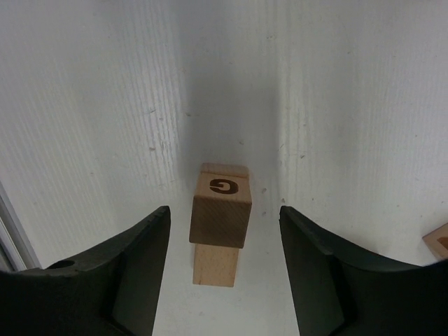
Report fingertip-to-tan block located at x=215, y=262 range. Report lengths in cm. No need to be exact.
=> The tan block located at x=215, y=262 sits 4 cm from the gripper's fingertips.
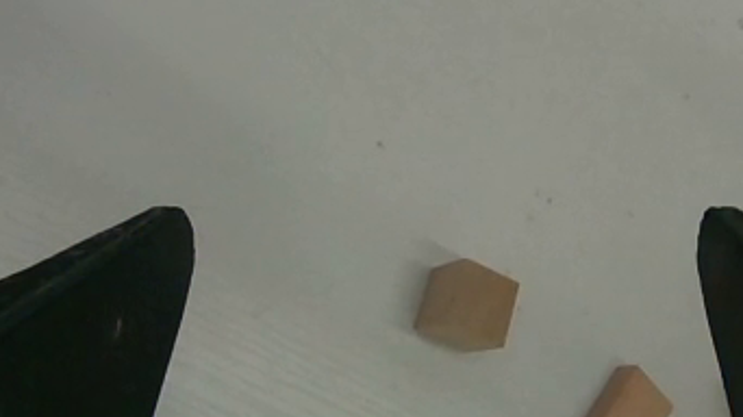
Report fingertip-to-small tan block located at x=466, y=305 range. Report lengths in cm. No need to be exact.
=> The small tan block located at x=466, y=305 sits 23 cm from the gripper's fingertips.
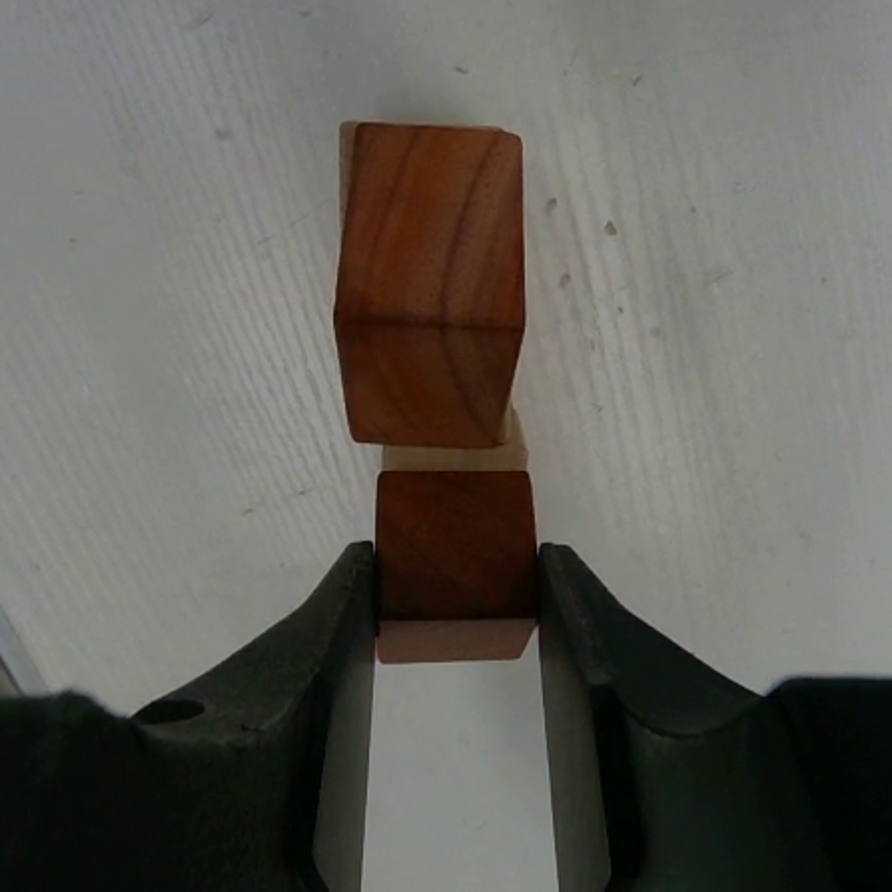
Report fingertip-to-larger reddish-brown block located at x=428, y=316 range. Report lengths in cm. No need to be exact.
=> The larger reddish-brown block located at x=428, y=316 sits 4 cm from the gripper's fingertips.
